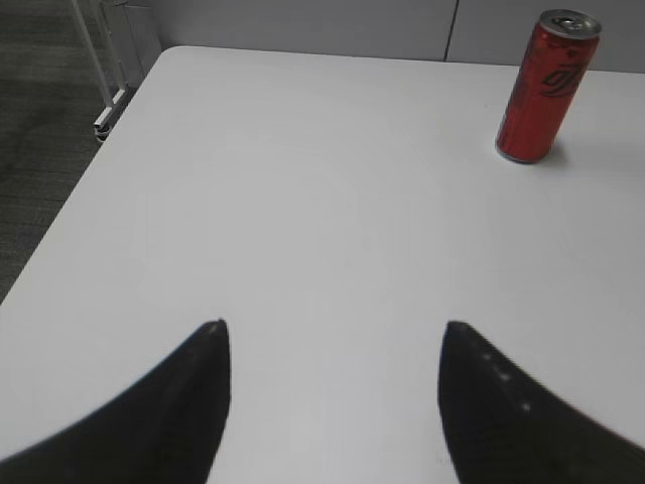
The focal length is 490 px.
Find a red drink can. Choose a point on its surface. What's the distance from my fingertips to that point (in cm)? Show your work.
Where the fingertips would meet: pixel (334, 361), depth: about 12.0 cm
Red drink can: pixel (562, 42), depth: about 43.2 cm
Ahead = object depth - fingertip depth = 43.2 - 12.0 = 31.2 cm
Right of the fingertips: about 20.3 cm
Down from the fingertips: about -19.3 cm
Straight-line distance = sqrt(ahead^2 + right^2 + down^2) = sqrt(31.2^2 + 20.3^2 + (-19.3)^2) = 41.9 cm
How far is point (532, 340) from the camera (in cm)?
39.3
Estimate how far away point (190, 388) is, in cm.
9.1
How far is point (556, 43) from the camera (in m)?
0.435
